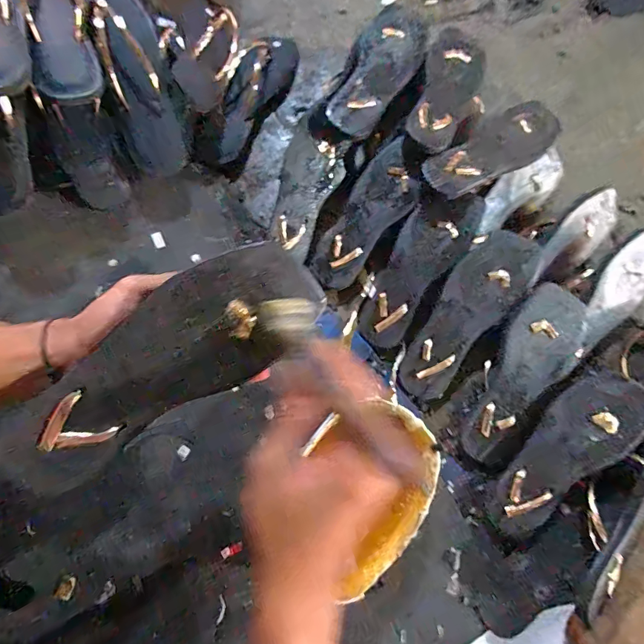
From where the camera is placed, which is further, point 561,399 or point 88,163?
point 88,163

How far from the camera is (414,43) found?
56.8cm

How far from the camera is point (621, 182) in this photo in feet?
2.086

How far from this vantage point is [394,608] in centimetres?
43.8

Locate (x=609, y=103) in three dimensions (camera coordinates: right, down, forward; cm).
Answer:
(48.7, -37.0, 66.7)

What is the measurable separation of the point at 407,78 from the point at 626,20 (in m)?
0.523

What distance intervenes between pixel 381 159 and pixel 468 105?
0.499ft

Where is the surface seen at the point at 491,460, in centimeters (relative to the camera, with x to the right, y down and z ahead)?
(20.9, 17.1, 48.7)

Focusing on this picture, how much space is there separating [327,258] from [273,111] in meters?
0.274

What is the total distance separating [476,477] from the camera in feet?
1.594

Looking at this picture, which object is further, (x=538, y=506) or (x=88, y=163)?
(x=88, y=163)

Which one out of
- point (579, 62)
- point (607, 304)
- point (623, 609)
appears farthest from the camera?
point (579, 62)

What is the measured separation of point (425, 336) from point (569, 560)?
304mm

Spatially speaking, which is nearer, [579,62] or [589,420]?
[589,420]

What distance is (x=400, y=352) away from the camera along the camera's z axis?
0.532 meters

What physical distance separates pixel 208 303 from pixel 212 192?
1.286ft

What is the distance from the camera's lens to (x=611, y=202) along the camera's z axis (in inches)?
21.53

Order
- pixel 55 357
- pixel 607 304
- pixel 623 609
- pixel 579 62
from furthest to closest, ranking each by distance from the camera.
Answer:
pixel 579 62
pixel 607 304
pixel 623 609
pixel 55 357

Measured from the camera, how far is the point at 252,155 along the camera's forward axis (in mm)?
612

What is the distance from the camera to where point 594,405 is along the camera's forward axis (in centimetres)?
47.0

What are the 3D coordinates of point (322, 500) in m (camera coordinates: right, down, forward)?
(0.000, 0.095, 0.210)

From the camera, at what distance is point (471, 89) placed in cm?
56.1

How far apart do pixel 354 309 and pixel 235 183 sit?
0.270 metres
